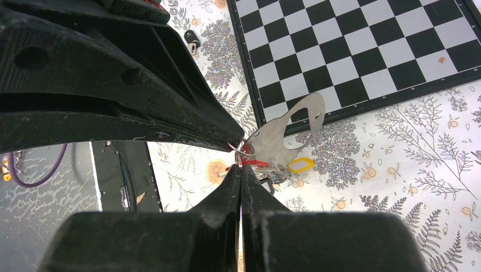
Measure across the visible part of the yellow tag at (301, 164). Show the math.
Physical span: about 3.6 cm
Endpoints: (289, 169), (312, 160)
Span in the image = sqrt((312 - 289)^2 + (169 - 160)^2) = 25 px
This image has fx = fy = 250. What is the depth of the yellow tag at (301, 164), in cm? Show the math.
Distance = focal length * physical span / span in the image = 250 * 3.6 / 25 = 36.0 cm
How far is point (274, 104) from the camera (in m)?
0.372
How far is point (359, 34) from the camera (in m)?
0.354
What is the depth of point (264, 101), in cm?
37.9
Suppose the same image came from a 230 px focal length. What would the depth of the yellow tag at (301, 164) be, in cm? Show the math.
Distance = focal length * physical span / span in the image = 230 * 3.6 / 25 = 33.1 cm
